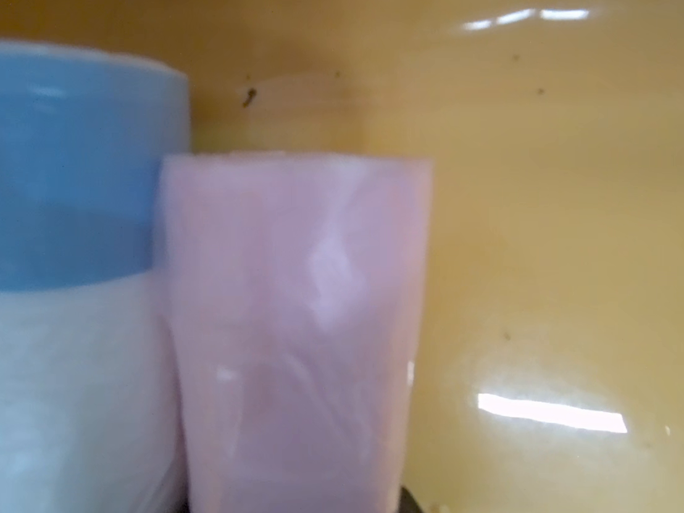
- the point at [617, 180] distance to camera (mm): 85
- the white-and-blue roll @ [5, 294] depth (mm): 51
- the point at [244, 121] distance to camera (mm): 84
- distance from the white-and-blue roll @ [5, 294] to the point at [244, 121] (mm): 51
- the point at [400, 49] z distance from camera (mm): 79
